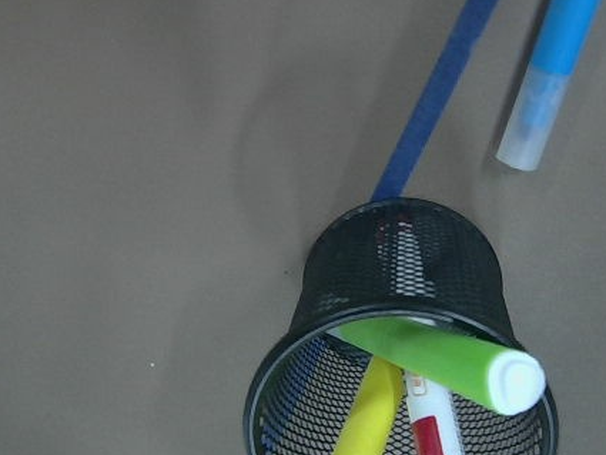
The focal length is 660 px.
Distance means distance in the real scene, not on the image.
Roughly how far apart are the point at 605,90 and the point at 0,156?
0.235 m

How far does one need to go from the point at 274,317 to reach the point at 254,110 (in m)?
0.089

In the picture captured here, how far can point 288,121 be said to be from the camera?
0.834ft

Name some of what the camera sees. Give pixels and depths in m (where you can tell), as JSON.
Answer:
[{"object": "black mesh cup", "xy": [365, 278]}, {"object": "green pen", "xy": [449, 357], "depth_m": 0.166}]

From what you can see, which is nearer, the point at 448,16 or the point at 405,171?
the point at 448,16

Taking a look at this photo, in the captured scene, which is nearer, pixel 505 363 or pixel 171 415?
pixel 505 363

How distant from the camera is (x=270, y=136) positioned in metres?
0.257

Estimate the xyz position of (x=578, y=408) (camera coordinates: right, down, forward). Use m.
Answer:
(0.121, 0.080, 0.280)

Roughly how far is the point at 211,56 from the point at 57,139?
0.236 feet

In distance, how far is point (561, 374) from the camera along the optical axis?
0.905 ft

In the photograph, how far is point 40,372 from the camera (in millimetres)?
312

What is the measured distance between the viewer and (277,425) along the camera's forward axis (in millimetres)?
208

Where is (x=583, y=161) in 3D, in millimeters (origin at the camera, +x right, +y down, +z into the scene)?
(106, -25, 244)

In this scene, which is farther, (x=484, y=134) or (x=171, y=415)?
(x=171, y=415)

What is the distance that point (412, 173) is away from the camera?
0.255 meters

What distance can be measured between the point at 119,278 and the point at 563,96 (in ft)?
0.636

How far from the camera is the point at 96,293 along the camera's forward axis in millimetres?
293

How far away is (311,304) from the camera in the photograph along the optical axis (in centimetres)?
20.4
